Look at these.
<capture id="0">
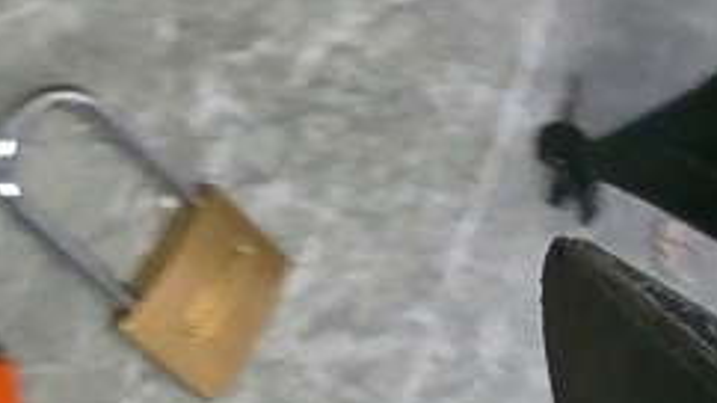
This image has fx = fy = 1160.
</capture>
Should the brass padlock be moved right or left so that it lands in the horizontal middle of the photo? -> right
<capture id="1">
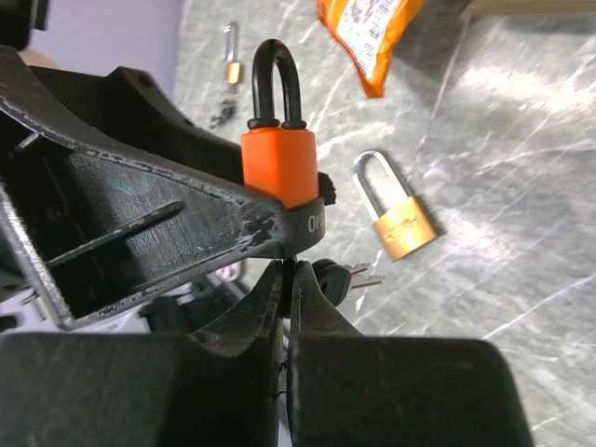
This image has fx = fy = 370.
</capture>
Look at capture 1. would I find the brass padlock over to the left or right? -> right
